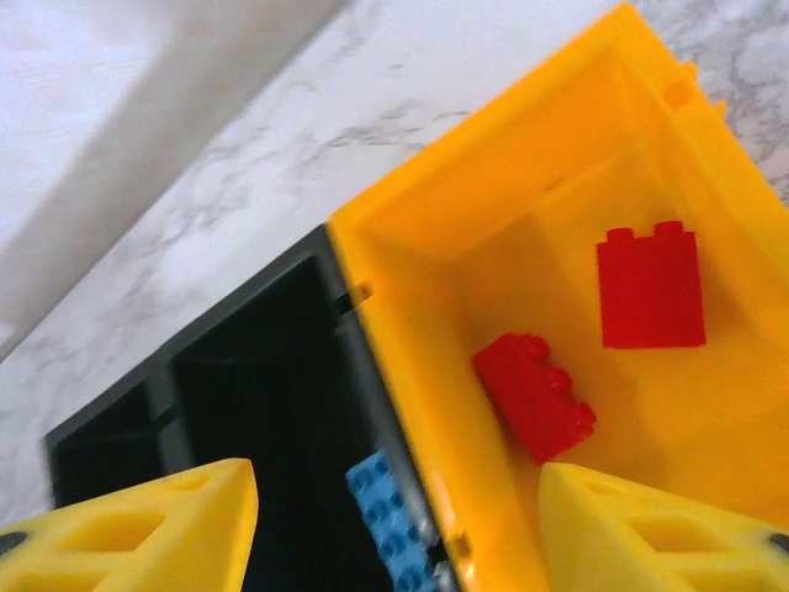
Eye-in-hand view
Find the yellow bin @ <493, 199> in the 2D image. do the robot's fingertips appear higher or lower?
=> Lower.
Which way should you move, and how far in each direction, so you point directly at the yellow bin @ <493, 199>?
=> Right: 3.9 centimetres, up: 2.6 centimetres.
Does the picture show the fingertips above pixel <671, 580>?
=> Yes.
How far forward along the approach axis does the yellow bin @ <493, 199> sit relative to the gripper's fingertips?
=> 13.1 centimetres.
